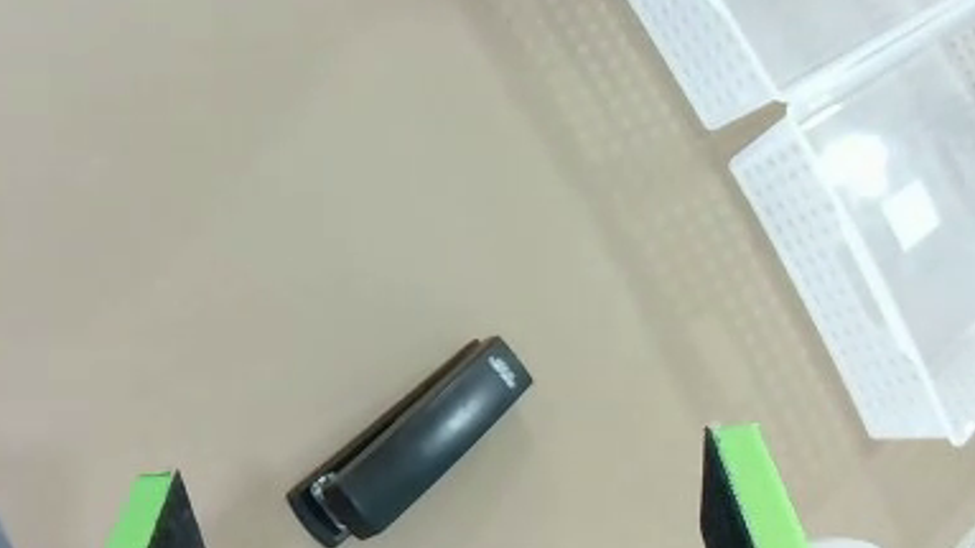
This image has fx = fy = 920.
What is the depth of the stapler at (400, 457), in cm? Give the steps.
True size ≈ 12.3 cm
Endpoints: (308, 533), (521, 359)
Size in pixels = sqrt((521 - 308)^2 + (533 - 359)^2) = 275 px
Depth = focal length * true size / size in pixels = 920 * 12.3 / 275 = 41.1 cm
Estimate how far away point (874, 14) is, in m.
0.603
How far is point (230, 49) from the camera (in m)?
0.463
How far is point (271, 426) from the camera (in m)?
0.412
